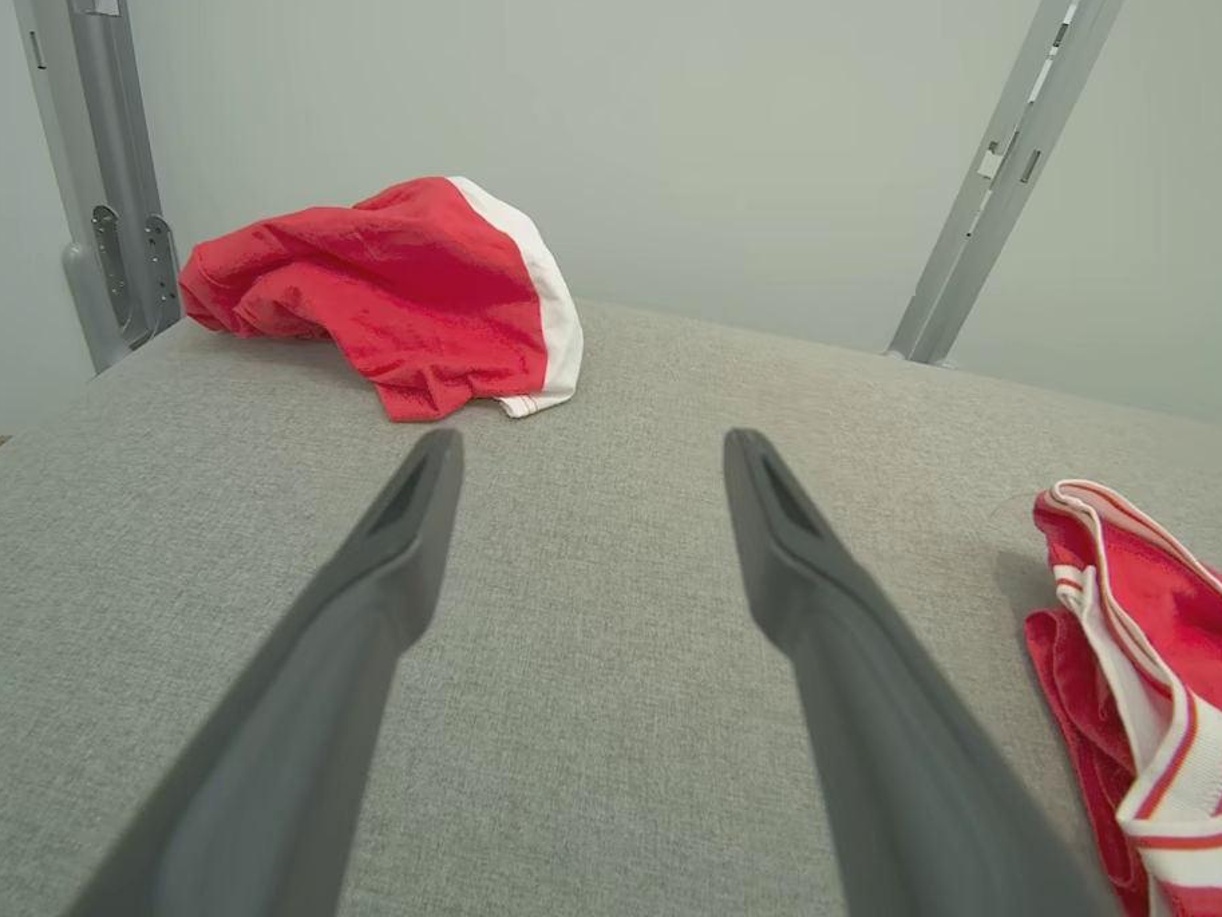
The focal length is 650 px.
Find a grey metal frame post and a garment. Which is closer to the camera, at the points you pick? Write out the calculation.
Grey metal frame post: at (944, 312), depth ≈ 80.4 cm
Garment: at (415, 276), depth ≈ 36.3 cm
Compare the depths: 36.3 < 80.4
Closer to the camera: garment
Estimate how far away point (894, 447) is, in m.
0.379
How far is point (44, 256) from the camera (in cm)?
68.3
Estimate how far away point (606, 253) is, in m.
0.809
